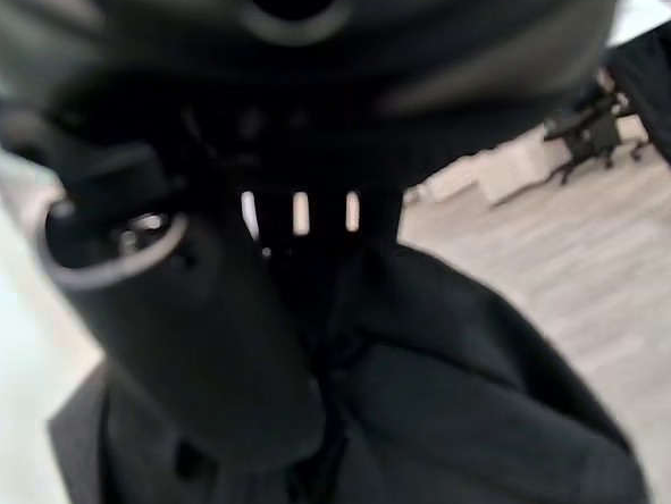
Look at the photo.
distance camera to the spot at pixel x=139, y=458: 7.7 cm
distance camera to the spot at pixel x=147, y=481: 7.6 cm
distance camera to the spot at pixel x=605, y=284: 136.8 cm
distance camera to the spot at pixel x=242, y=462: 7.3 cm
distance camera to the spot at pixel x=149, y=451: 7.7 cm
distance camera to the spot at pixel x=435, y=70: 5.8 cm
